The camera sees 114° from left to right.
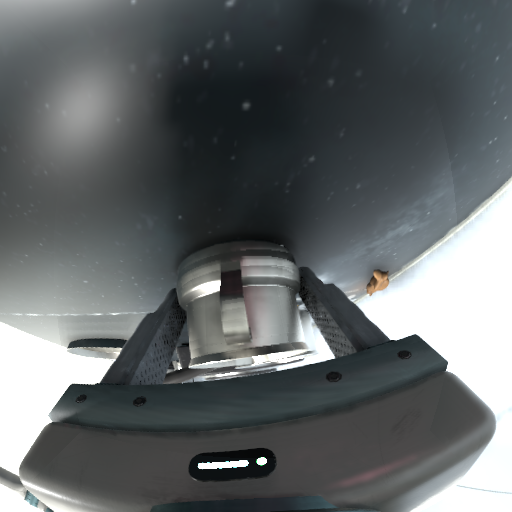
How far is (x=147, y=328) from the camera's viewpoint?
135 mm

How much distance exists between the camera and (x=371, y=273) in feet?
0.931

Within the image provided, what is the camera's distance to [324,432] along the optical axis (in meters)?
0.047

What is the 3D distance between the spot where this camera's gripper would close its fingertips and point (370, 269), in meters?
0.155

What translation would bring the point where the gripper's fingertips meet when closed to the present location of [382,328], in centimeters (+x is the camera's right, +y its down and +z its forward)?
(19.7, 7.7, 13.0)

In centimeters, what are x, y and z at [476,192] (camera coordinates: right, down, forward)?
(18.0, -5.2, 15.2)

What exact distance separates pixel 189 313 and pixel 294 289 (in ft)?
0.237

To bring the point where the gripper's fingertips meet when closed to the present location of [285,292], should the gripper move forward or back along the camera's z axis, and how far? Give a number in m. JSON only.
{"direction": "back", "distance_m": 0.045}

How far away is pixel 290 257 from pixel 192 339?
0.084 m

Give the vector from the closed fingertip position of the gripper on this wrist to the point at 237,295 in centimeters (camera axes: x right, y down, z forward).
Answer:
(0.4, -1.0, -8.4)

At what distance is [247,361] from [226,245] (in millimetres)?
112

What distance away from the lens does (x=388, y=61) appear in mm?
66

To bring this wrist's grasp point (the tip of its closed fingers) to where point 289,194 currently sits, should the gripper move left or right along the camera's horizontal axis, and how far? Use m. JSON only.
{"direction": "right", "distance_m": 0.030}

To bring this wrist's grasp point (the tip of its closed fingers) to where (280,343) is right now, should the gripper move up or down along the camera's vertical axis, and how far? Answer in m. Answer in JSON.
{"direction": "down", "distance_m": 0.021}

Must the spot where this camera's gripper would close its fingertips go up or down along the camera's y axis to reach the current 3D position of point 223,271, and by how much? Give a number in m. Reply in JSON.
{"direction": "up", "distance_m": 0.020}

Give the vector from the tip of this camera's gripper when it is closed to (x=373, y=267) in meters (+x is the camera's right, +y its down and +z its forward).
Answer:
(0.143, -0.016, 0.059)

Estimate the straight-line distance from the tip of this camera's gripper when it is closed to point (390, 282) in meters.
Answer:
0.227

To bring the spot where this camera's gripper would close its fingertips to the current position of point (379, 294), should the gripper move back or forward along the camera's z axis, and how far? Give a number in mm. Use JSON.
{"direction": "forward", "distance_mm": 137}

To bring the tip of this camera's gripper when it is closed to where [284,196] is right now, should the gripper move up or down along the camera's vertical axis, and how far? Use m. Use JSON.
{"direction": "up", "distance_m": 0.060}

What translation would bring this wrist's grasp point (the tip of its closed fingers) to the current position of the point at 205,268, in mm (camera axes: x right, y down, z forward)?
(-18, -21, -55)
